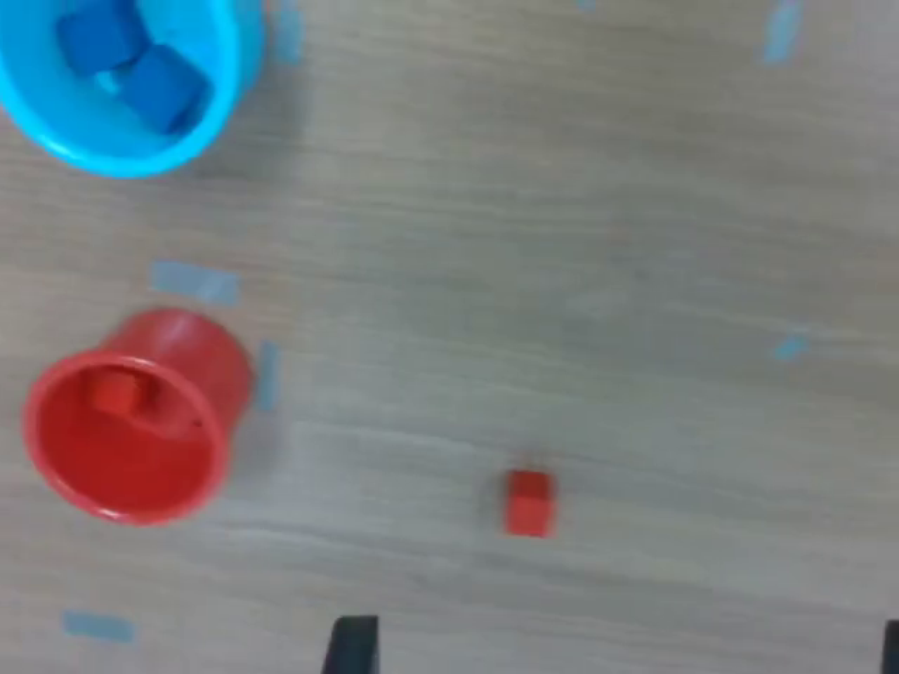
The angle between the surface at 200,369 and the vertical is 9 degrees.
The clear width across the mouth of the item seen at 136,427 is 9 centimetres.
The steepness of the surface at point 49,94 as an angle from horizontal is 88 degrees.
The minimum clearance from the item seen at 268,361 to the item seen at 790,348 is 26 centimetres.
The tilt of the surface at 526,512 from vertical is 87 degrees.
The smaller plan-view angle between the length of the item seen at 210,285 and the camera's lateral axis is 13 degrees.
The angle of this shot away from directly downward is 26 degrees.
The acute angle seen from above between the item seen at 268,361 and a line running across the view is 81 degrees.
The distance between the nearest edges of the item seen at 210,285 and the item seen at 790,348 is 28 centimetres.
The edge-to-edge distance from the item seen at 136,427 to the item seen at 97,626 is 15 centimetres.
